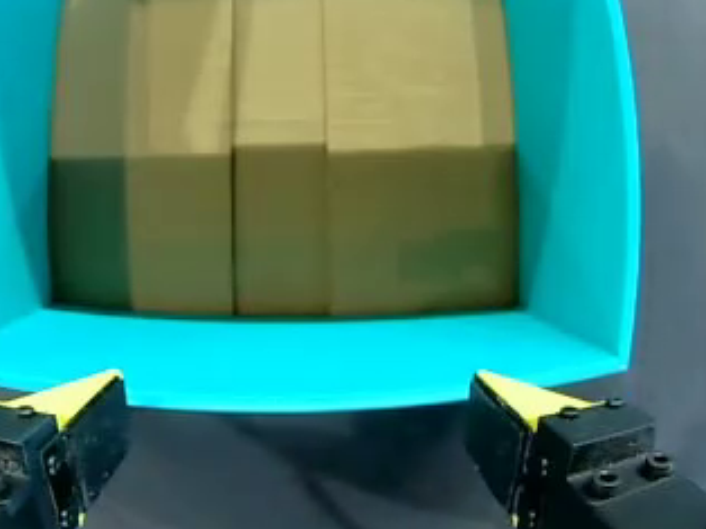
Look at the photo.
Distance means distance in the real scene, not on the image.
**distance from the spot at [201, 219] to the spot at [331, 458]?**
0.213 m

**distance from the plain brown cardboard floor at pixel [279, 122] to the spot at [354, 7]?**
0.103 m

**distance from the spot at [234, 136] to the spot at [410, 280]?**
0.161 m

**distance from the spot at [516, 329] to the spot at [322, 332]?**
0.127 m

